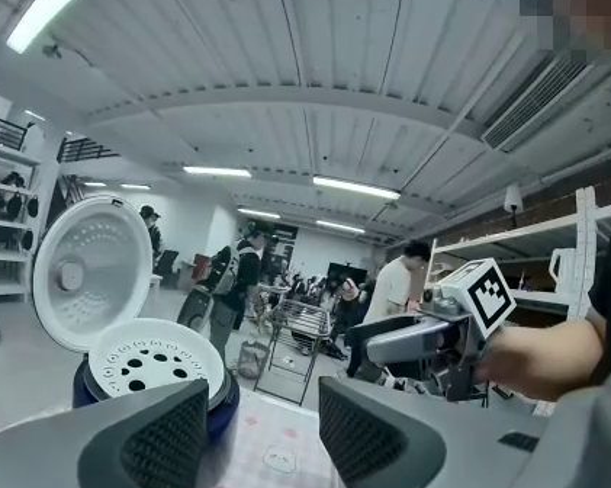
Give the depth of the tray at (157, 359) relative to the camera.
A: 0.44 m B: 0.31 m
Answer:
B: 0.31 m
The tray at (157, 359) to the spot at pixel (279, 385), how far?
A: 0.50 m B: 1.01 m C: 2.07 m
Answer:
C: 2.07 m
What's the distance to the spot at pixel (299, 400) from the camera position?
A: 0.70 m B: 0.43 m C: 1.12 m D: 1.82 m
Answer:
D: 1.82 m
In the actual world, the spot at pixel (299, 400) is how far from the spot at pixel (306, 471)?
A: 6.80 m B: 1.76 m C: 0.90 m D: 3.46 m
Answer:
B: 1.76 m
